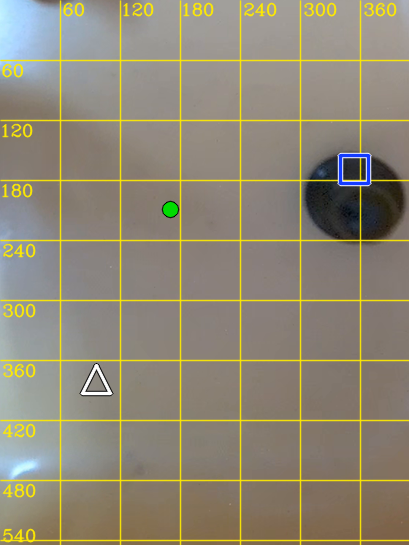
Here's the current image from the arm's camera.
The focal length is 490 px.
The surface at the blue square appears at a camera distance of 8.5cm.
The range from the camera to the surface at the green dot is 9.9cm.
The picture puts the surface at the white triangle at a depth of 11.1cm.
